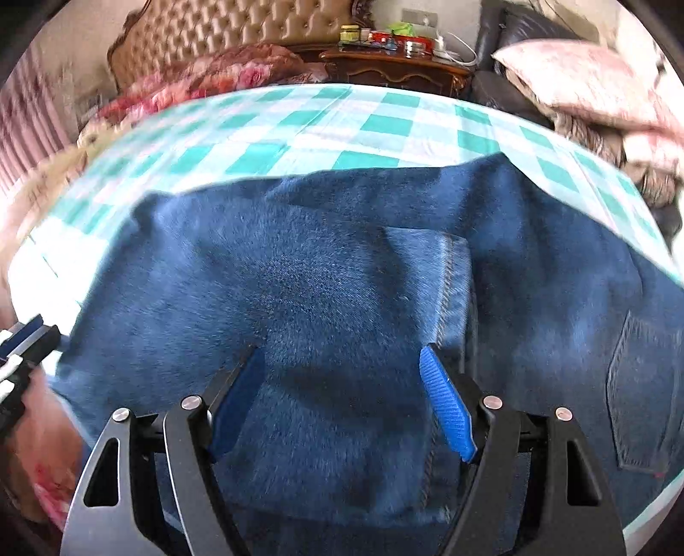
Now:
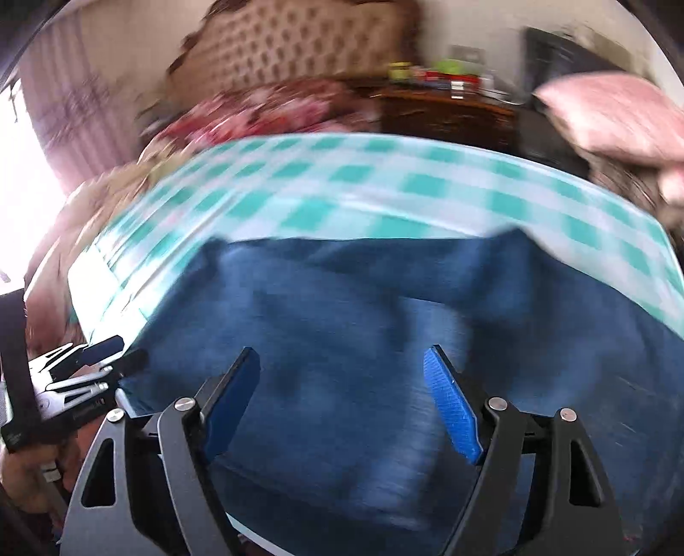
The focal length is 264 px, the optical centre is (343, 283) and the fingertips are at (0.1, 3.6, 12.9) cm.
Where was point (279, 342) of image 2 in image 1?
[232, 301]
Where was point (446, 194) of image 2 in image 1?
[412, 132]
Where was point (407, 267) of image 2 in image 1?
[383, 195]
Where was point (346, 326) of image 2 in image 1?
[319, 270]
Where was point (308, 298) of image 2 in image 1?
[264, 241]
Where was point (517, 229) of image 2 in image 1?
[501, 156]
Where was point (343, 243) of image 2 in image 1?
[301, 176]
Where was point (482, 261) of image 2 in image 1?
[466, 188]
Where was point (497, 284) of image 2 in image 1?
[487, 211]
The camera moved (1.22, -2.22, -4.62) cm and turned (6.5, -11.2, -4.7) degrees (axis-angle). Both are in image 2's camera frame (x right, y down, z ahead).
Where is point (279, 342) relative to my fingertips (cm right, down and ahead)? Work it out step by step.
Same point in image 1: (232, 301)
Lens distortion: too large to triangulate
Estimated depth ≈ 19.1 cm
Right of the camera ≈ -4.8 cm
Down from the camera ≈ 4.4 cm
Offset = (right, down, depth) - fingertips = (-4.8, 4.4, 19.1) - (0.1, 3.6, 12.9) = (-4.9, 0.8, 6.2) cm
Would closing now pinch that exact spot? no
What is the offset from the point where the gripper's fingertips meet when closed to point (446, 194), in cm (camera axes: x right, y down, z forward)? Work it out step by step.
Same point in image 1: (412, 132)
Lens distortion: significant, but it mostly cancels in the depth
With the camera's turn undone = (412, 132) rotated by (-6.5, 11.2, 4.7) degrees = (477, 168)
Shift in x = 477 - 446 = 31 px
Pixels from centre = 477 - 343 = 134 px
Depth = (focal length × move right - pixels from centre × move ahead) / shift = (264 × 1.22 - 134 × (-4.62)) / 31 = (322.08 - (-619.08)) / 31 = 941.16 / 31 = 30.4 cm
Right of the camera ≈ 13.2 cm
Down from the camera ≈ -11.4 cm
Offset = (right, down, depth) - fingertips = (13.2, -11.4, 30.4) - (0.1, 3.6, 12.9) = (13.1, -15.0, 17.5) cm
Would closing now pinch that exact spot? no
